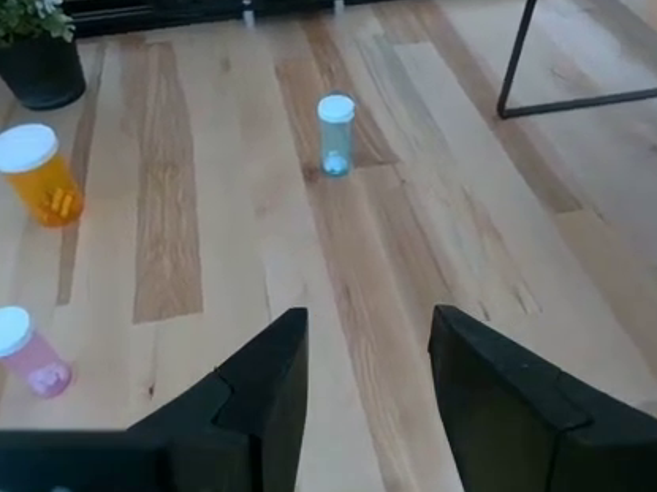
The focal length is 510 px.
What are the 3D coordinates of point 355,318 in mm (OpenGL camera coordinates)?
(17, -47, -333)

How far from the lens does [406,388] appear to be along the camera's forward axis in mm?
302

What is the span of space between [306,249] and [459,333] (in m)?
0.285

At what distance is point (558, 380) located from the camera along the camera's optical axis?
0.071 m

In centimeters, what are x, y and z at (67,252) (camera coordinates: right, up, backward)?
(-19.1, -0.5, -37.2)

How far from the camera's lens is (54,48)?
0.445 meters

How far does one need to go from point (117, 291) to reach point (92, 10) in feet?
1.310

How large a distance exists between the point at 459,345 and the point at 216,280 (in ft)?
0.939

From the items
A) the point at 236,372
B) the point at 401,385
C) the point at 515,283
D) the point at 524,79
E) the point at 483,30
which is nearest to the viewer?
the point at 236,372

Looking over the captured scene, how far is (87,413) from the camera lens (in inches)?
11.56

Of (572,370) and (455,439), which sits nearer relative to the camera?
(455,439)

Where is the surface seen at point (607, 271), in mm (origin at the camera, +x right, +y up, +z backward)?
(193, -17, -354)

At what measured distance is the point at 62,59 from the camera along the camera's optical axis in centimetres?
46.0

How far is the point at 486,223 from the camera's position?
1.260 feet

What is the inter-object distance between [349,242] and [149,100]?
0.264m

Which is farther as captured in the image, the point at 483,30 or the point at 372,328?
the point at 483,30

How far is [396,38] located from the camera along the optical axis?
0.563 m

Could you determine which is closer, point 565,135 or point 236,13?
point 565,135

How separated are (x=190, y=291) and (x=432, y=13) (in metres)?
0.451

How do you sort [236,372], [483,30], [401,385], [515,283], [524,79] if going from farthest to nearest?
[483,30] > [524,79] > [515,283] > [401,385] > [236,372]

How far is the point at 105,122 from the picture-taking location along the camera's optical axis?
47.3 cm

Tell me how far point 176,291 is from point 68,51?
27.4cm

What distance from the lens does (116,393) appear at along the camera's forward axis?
0.302 meters
